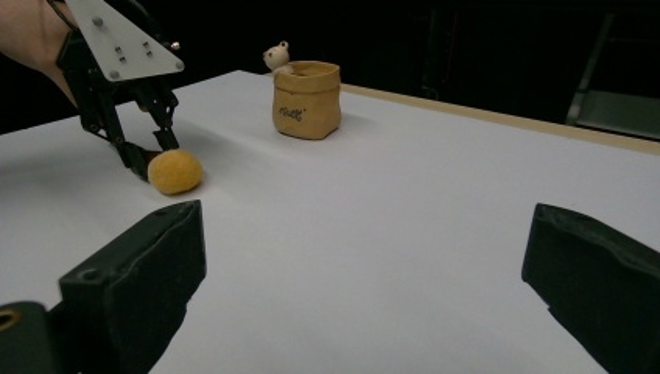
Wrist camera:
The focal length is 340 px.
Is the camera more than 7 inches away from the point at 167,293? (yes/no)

no

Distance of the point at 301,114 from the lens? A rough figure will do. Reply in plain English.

About 16 inches from the camera.

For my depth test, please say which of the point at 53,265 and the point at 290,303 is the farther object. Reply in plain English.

The point at 53,265 is more distant.

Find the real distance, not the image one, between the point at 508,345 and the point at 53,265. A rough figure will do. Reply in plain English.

They're about 12 inches apart.

